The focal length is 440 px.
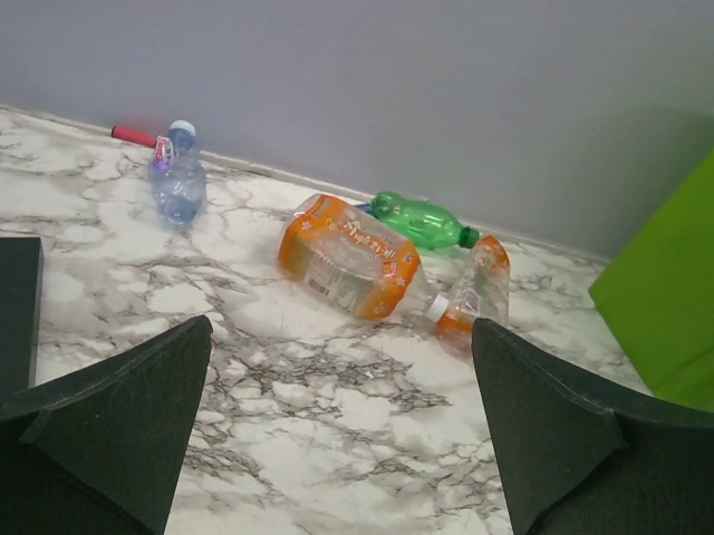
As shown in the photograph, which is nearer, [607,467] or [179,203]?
[607,467]

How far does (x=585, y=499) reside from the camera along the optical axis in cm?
7.5

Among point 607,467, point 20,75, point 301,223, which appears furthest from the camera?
point 20,75

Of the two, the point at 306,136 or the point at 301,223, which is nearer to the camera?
the point at 301,223

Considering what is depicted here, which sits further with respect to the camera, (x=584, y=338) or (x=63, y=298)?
(x=584, y=338)

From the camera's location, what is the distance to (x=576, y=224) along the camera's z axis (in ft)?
2.49

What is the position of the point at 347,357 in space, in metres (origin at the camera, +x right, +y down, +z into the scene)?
(-0.014, 0.087, 0.450)

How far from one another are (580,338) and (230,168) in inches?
21.48

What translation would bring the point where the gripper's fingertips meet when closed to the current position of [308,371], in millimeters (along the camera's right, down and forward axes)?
(-44, 77, 273)

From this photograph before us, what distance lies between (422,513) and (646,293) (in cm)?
45.4

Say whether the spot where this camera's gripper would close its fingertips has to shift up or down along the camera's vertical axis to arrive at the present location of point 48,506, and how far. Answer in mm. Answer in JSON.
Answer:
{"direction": "down", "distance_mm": 21}

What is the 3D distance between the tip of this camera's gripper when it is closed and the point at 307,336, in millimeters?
310

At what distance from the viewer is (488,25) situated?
53.3 centimetres

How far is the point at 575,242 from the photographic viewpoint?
0.79m

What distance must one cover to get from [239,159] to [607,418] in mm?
639

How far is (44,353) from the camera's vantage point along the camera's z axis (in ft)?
1.15

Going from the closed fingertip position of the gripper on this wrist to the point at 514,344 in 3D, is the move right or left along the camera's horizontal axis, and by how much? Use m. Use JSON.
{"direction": "right", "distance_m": 0.047}

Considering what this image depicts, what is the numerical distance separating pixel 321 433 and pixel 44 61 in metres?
0.56

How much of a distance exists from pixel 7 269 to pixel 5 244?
0.03 m

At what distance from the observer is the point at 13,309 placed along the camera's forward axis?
340 mm

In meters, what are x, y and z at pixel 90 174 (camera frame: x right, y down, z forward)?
(-0.316, -0.116, 0.507)

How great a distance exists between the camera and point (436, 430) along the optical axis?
425 millimetres

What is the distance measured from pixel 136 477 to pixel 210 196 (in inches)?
19.53

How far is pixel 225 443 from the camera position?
1.145 feet

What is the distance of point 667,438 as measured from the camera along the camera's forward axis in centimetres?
5.4

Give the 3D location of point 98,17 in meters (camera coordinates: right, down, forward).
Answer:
(-0.306, -0.299, 0.504)

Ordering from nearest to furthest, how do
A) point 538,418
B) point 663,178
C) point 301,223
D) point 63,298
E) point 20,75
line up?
point 538,418 < point 63,298 < point 301,223 < point 20,75 < point 663,178
